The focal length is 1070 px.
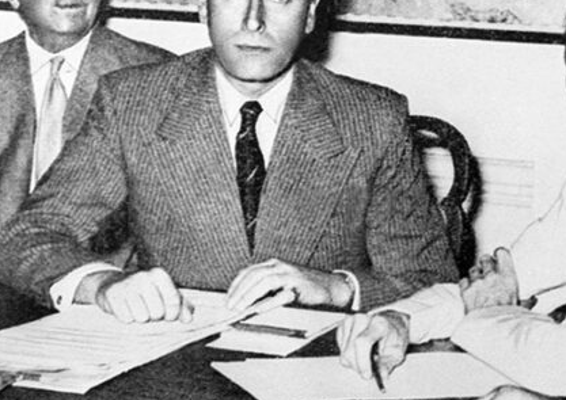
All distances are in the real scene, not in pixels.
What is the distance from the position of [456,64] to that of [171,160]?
73 cm

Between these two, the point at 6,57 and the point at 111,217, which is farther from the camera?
the point at 6,57

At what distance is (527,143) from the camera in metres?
2.28

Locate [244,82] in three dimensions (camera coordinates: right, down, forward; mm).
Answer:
(-72, -225, 2031)

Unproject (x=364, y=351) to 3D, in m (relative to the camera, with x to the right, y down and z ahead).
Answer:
(0.10, 0.18, 1.31)

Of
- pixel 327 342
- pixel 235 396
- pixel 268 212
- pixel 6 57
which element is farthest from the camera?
pixel 6 57

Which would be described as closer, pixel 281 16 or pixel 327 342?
pixel 327 342

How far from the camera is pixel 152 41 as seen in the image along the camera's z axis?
2.55 metres

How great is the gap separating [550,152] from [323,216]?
546 millimetres

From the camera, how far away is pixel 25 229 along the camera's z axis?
186cm

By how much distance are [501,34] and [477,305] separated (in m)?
0.85

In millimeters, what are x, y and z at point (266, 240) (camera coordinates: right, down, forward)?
(-31, 76, 1993)

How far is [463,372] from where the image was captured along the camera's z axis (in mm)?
1342

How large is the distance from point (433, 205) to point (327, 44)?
532 millimetres

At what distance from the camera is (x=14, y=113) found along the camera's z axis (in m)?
2.49

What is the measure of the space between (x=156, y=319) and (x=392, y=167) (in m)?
0.69

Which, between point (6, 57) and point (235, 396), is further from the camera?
point (6, 57)

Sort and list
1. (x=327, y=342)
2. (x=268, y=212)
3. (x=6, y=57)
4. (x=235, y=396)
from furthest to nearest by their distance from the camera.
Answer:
(x=6, y=57) > (x=268, y=212) > (x=327, y=342) > (x=235, y=396)

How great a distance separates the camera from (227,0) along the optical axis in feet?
6.51

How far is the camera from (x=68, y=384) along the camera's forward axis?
47.0 inches

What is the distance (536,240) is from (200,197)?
60 cm

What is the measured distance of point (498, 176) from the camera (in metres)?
2.30

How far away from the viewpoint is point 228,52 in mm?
2006
